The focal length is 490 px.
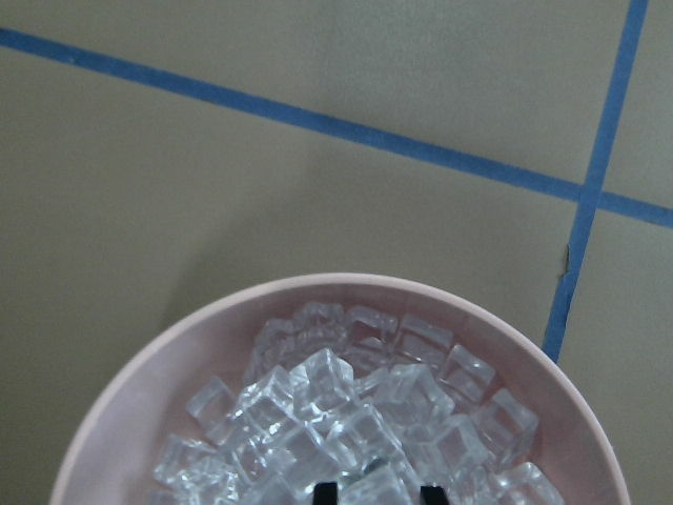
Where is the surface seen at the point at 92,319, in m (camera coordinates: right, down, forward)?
(-0.131, 0.036, 0.259)

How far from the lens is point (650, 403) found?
0.26 metres

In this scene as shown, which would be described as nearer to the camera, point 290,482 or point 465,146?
point 290,482

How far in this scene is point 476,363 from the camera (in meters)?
0.21

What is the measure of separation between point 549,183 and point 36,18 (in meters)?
0.29

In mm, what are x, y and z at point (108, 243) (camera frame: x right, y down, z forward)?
(-122, -4, 260)

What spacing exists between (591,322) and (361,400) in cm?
14.0

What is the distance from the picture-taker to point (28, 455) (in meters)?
0.26

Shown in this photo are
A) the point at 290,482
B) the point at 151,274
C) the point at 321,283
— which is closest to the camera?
the point at 321,283

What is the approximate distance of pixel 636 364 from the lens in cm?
26.1

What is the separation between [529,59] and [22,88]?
276 mm

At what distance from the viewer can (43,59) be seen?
262 mm

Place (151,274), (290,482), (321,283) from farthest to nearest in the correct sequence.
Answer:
(151,274) → (290,482) → (321,283)

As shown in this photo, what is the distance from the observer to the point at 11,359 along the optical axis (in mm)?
257

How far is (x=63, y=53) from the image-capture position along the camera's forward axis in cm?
26.3

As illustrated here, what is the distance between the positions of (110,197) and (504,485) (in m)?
0.24

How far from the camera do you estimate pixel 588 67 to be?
0.27 meters

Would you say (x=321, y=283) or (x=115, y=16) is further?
(x=115, y=16)

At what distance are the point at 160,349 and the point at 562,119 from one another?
0.765 ft

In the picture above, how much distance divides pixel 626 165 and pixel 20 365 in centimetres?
34.3

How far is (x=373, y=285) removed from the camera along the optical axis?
16.6 centimetres

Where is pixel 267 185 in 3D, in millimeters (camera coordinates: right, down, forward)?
(-38, -35, 261)

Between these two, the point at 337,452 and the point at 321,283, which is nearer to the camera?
the point at 321,283
